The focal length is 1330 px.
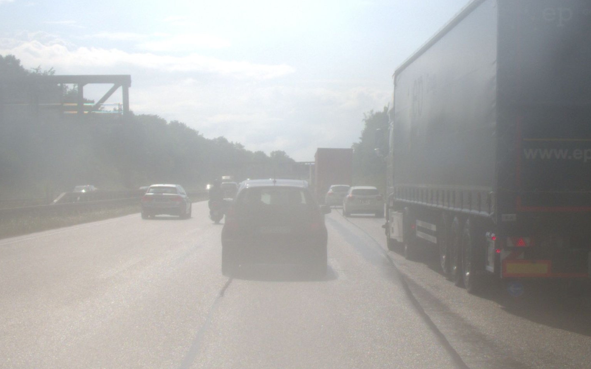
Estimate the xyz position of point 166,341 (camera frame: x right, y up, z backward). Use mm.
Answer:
(-1239, -1503, -12763)

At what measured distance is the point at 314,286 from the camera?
63.1 ft

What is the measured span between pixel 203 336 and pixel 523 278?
420 cm

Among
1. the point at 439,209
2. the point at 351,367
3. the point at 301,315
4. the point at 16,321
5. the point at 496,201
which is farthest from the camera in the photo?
the point at 439,209

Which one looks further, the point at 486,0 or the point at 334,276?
the point at 334,276

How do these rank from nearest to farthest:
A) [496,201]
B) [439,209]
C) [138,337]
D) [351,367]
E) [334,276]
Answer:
[351,367], [138,337], [496,201], [334,276], [439,209]

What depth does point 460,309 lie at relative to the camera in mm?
16101

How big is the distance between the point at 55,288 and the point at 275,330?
5.74 m

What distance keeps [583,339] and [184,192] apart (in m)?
42.5

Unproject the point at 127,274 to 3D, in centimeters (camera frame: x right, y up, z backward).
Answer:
(-268, -142, -2115)

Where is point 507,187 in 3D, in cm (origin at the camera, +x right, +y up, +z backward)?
(248, -4, -1553)

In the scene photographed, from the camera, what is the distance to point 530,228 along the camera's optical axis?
1511 centimetres

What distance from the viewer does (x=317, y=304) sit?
16.5m

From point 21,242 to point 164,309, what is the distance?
656 inches

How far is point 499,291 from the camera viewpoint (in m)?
15.1

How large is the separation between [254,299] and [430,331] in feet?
12.9

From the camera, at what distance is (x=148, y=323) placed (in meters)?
13.9

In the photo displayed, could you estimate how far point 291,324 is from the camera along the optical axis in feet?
46.8

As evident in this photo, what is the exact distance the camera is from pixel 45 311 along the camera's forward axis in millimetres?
15271

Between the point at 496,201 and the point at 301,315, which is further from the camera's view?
the point at 496,201

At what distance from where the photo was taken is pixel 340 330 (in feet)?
43.7

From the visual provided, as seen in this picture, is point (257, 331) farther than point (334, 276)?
No

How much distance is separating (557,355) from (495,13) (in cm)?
466
